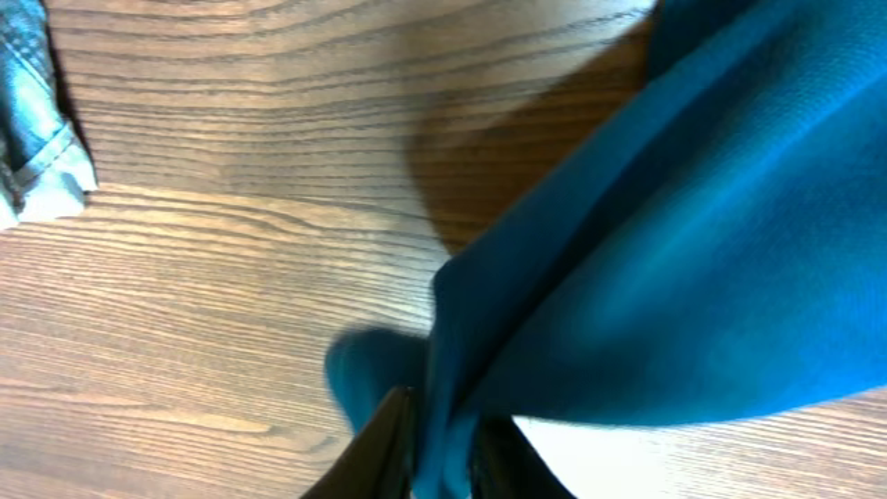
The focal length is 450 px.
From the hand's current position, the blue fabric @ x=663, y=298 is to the right.
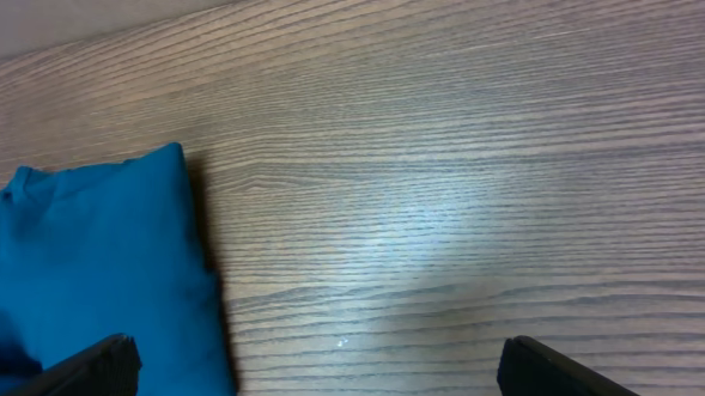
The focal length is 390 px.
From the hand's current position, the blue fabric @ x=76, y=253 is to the left.
